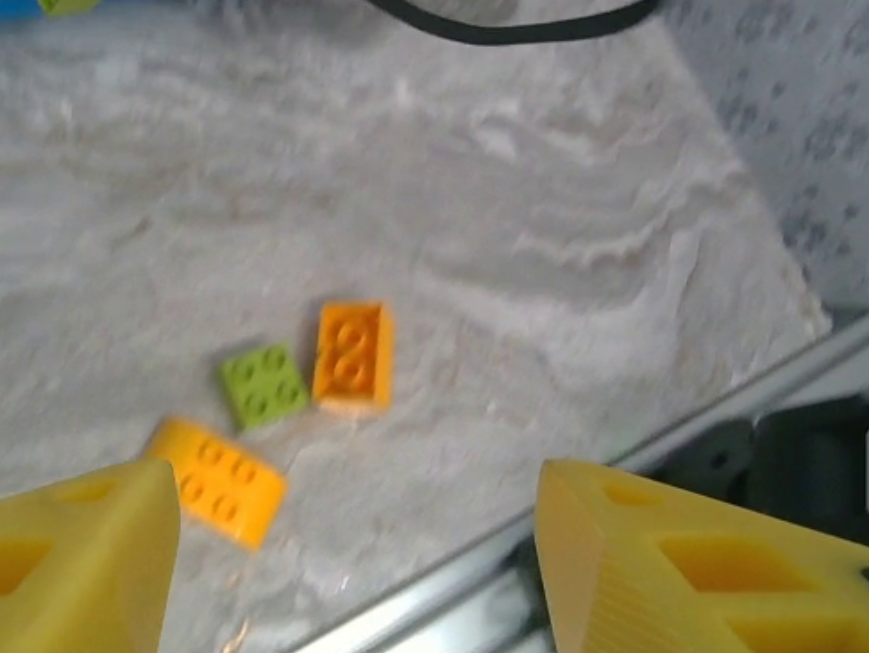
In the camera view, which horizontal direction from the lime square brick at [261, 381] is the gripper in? right
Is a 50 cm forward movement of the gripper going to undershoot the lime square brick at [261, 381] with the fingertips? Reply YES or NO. NO
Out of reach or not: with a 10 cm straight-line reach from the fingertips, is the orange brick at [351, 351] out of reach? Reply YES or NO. YES
